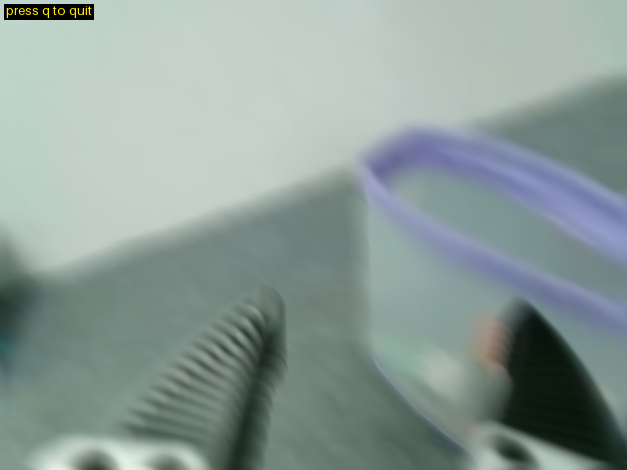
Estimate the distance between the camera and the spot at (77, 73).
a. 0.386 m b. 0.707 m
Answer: a
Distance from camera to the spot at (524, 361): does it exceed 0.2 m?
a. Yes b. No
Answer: b
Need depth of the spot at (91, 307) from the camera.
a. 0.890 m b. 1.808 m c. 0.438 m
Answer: c
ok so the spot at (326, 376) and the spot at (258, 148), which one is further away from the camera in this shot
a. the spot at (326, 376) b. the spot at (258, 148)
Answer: b
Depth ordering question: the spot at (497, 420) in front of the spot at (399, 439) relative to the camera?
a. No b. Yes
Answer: b
